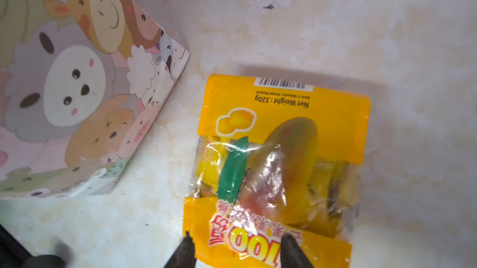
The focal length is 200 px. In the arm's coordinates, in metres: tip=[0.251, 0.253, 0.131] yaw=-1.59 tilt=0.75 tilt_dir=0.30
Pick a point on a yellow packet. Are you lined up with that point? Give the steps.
Yellow packet: pixel (280, 152)
Spot straight below the gripper: (256, 221)
Offset right in the image ≈ 0.022 m
Offset up in the image ≈ 0.048 m
Image right, in the arm's axes = (cos(yaw), sin(yaw)) = (cos(-1.59), sin(-1.59)) = (-0.019, -1.000)
Image up, in the arm's axes = (-sin(yaw), cos(yaw)) = (1.000, -0.019)
Move = offset right × image right + offset up × image up = 0.022 × (-0.019, -1.000) + 0.048 × (1.000, -0.019) = (0.048, -0.023) m
Target = tip + move = (0.251, 0.253) + (0.048, -0.023) = (0.299, 0.230) m
Length of the move = √(0.048² + (-0.023)²) = 0.053 m
Lined up (within 0.02 m)? 0.053 ≥ 0.02, so no
